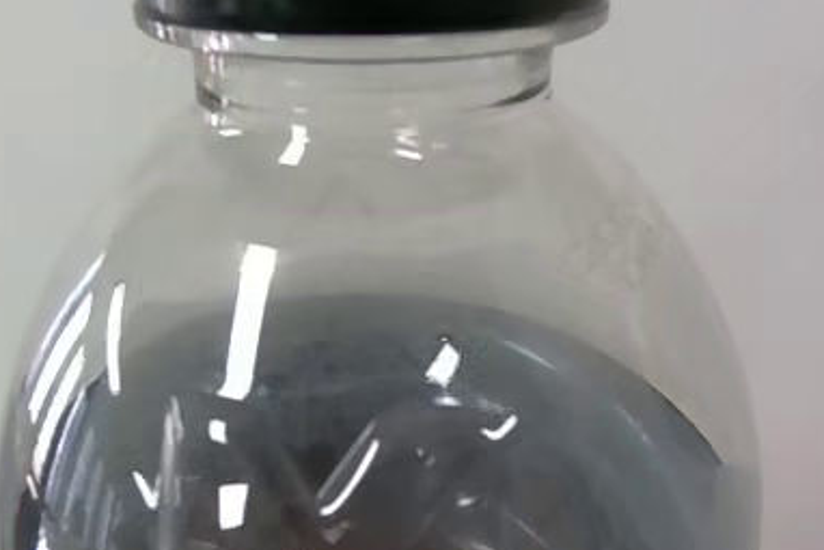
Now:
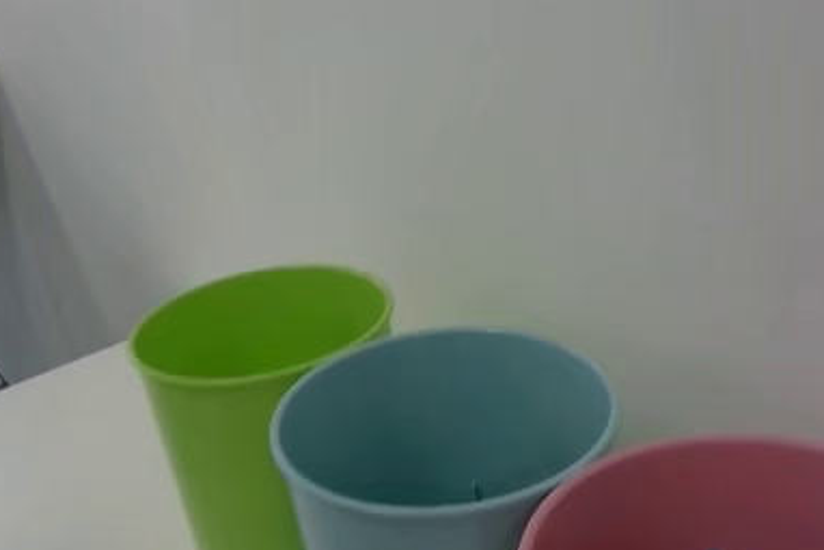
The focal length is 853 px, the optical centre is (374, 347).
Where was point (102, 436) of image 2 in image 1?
out of view
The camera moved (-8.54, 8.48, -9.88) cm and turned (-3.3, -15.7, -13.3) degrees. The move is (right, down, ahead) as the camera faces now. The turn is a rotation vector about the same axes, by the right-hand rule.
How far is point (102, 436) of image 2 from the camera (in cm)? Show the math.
Same point in image 1: out of view, so can't triangulate
Depth ≈ 89.3 cm
